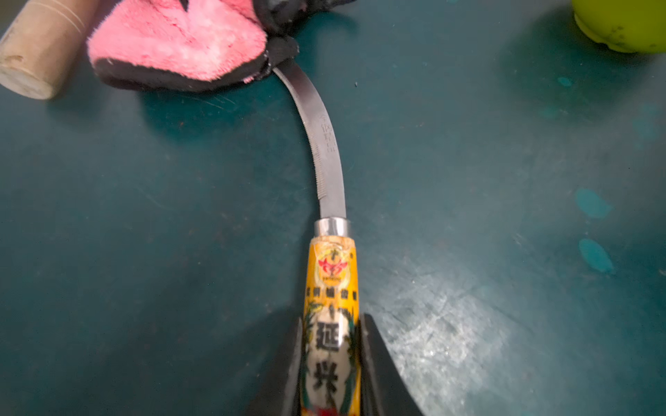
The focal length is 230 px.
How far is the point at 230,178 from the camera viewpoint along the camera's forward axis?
0.392 ft

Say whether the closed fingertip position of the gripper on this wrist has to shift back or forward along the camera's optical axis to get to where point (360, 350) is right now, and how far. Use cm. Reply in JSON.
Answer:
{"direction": "back", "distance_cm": 2.1}

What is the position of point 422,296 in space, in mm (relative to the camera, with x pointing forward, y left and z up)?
(105, -42, -40)

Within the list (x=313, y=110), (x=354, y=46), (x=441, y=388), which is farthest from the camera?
(x=354, y=46)

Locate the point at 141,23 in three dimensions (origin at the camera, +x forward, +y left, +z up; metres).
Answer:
(0.120, 0.097, 0.087)

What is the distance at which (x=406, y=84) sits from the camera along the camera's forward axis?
149mm

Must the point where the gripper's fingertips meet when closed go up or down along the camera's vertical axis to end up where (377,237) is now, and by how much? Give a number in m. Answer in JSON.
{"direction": "up", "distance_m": 0.035}

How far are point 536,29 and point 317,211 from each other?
0.709 feet

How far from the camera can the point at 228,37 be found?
123 mm

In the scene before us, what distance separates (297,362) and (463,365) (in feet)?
0.247

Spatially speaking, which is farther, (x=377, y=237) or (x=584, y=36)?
(x=584, y=36)

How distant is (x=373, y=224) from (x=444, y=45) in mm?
138

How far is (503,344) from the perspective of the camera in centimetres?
10.1

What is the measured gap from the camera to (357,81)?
14.7 centimetres

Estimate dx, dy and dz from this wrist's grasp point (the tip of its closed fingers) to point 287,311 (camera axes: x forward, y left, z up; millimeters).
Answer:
(5, 19, 7)

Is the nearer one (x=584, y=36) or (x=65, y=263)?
(x=65, y=263)

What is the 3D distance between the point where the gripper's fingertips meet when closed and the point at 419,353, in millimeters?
38

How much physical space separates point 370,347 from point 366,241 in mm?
51

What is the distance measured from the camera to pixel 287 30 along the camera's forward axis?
0.151 metres

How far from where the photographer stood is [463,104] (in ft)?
0.480

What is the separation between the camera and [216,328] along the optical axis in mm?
96

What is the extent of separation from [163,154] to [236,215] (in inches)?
2.04

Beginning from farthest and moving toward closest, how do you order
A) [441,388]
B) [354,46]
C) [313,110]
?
1. [354,46]
2. [313,110]
3. [441,388]

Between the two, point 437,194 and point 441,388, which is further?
point 437,194

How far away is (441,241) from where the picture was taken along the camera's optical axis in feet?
0.377

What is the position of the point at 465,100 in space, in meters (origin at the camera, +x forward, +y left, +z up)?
(0.148, -0.086, 0.061)

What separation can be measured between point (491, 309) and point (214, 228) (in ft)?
0.433
